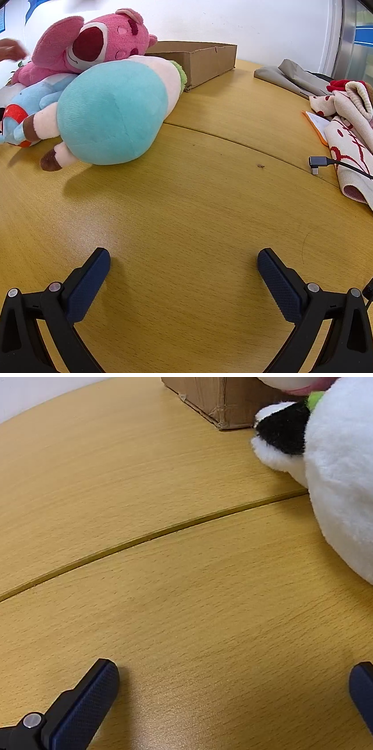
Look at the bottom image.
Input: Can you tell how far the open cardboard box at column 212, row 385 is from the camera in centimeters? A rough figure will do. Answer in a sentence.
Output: The open cardboard box at column 212, row 385 appears at a camera distance of 25cm.
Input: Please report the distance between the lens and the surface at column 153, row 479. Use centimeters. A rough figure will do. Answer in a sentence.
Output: In this image, the depth of the surface at column 153, row 479 is roughly 22cm.
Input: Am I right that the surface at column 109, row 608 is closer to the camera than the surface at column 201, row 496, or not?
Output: Yep.
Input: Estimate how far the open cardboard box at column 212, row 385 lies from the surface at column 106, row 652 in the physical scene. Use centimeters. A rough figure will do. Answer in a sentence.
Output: As the crow flies, the surface at column 106, row 652 to the open cardboard box at column 212, row 385 is 27cm.
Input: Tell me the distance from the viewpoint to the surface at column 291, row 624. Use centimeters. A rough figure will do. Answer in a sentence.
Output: The depth of the surface at column 291, row 624 is 13cm.
